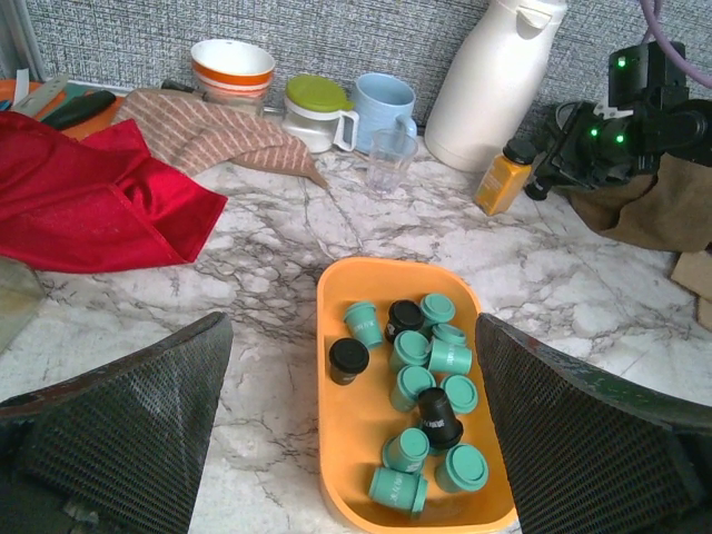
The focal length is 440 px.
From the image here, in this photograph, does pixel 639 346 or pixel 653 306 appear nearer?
pixel 639 346

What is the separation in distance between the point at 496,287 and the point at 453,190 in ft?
0.598

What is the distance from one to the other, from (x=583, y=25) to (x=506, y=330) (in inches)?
30.79

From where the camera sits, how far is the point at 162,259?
430 mm

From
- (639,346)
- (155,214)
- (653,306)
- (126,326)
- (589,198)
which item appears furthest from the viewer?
(589,198)

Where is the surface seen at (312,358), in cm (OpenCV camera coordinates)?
(-4.2, 8.7, 42.3)

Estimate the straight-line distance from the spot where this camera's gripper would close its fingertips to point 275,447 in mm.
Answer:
259

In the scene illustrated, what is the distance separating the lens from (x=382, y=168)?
589mm

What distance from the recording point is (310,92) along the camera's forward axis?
589 millimetres

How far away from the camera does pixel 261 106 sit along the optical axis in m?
0.595

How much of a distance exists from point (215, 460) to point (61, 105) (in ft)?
1.640

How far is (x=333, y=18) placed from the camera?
65.1cm

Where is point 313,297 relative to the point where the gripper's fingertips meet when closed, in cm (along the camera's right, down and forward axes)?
(-4.0, 1.3, 32.1)

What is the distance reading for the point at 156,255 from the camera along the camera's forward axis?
1.391ft

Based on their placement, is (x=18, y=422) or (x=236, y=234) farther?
(x=236, y=234)

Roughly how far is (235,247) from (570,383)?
17.49 inches

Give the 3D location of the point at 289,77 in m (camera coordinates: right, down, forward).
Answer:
(-0.107, -0.310, 0.703)

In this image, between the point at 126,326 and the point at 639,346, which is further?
the point at 639,346

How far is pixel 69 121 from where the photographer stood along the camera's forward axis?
53.9 centimetres

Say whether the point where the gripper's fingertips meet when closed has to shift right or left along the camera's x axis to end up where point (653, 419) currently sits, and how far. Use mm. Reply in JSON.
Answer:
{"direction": "right", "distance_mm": 49}

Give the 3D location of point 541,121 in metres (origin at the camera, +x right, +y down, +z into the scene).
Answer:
(0.354, -0.280, 0.825)

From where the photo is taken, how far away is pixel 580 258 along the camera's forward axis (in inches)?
24.64

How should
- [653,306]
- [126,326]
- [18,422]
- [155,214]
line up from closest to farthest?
[18,422] < [126,326] < [155,214] < [653,306]

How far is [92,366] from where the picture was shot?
1.215 ft

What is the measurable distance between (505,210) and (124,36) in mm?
613

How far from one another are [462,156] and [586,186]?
0.183 m

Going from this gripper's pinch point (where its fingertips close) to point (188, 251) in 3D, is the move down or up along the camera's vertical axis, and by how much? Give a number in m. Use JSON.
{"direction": "up", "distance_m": 0.036}
